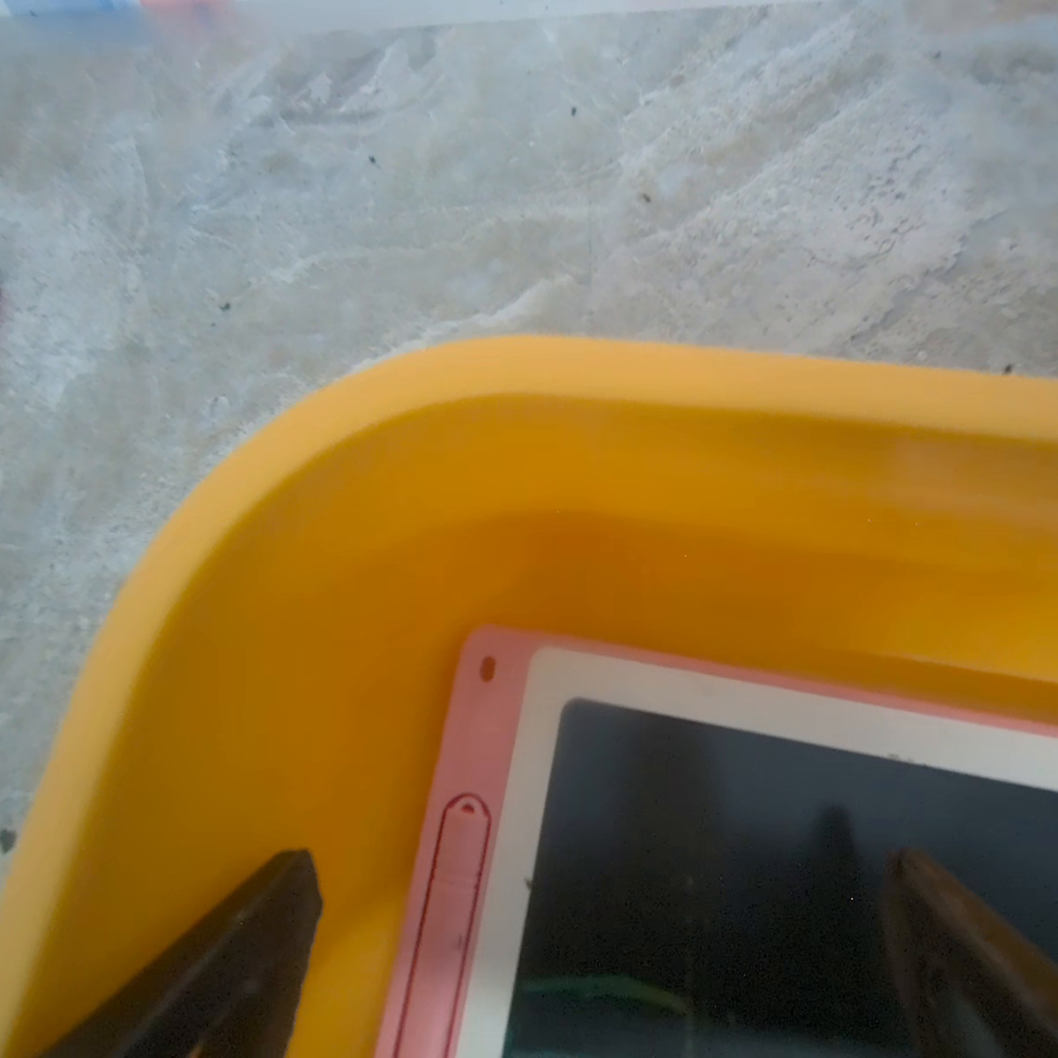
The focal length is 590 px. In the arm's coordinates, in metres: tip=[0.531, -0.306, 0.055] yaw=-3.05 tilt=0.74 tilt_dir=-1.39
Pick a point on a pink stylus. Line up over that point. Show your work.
Pink stylus: at (451, 890)
Where the gripper would land: (612, 841)
Gap right in the image ≈ -0.032 m
Gap up in the image ≈ -0.009 m
Image right, in the arm's axes = (cos(yaw), sin(yaw)) = (cos(-3.05), sin(-3.05)) = (-0.996, -0.091)
Image up, in the arm's axes = (-sin(yaw), cos(yaw)) = (0.091, -0.996)
Move = gap right · image right + gap up · image up = -0.032 · (-0.996, -0.091) + (-0.009) · (0.091, -0.996) = (0.031, 0.012) m
New position = tip + move = (0.531, -0.306) + (0.031, 0.012) = (0.562, -0.294) m
Length of the move = √(0.031² + 0.012²) = 0.033 m
Lined up to begin with (within 0.02 m)? 0.033 ≥ 0.02, so no
